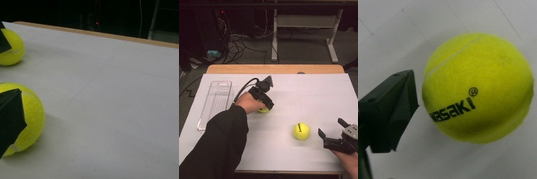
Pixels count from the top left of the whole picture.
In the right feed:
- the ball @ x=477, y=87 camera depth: 8.4 cm.
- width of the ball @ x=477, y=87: 5.9 cm.
